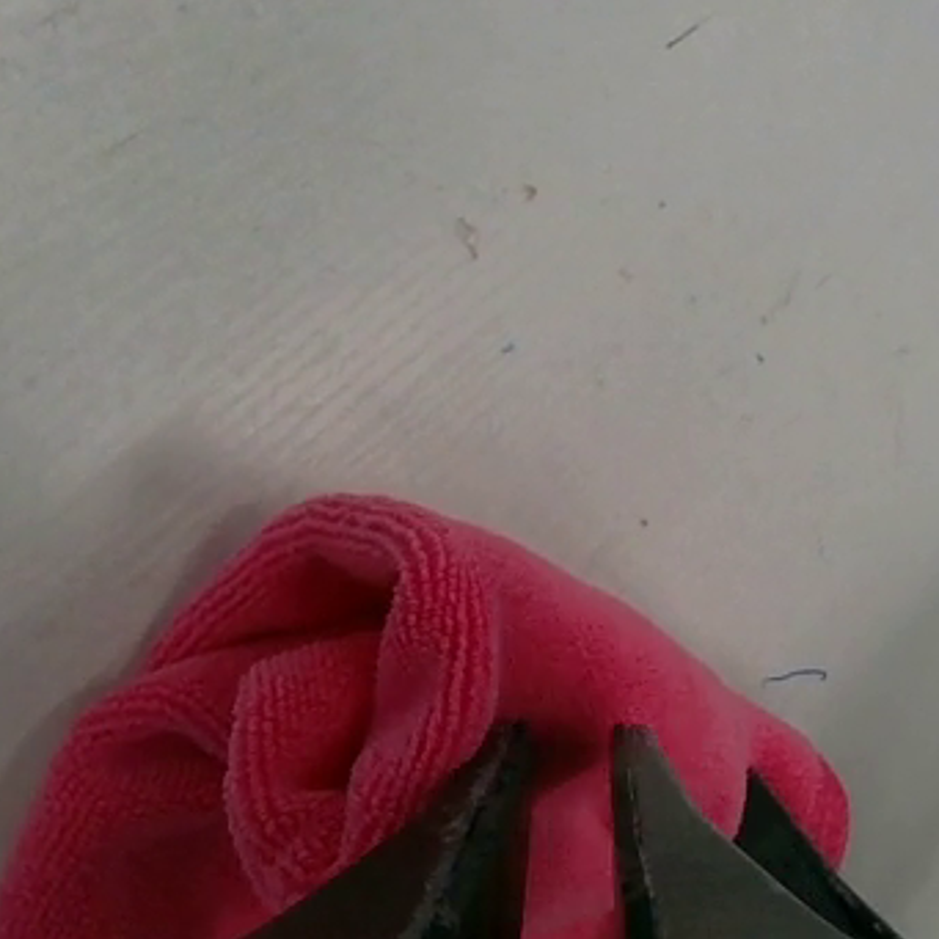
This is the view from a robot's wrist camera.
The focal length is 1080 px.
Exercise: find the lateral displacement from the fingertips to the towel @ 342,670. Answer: 0.029 m to the left
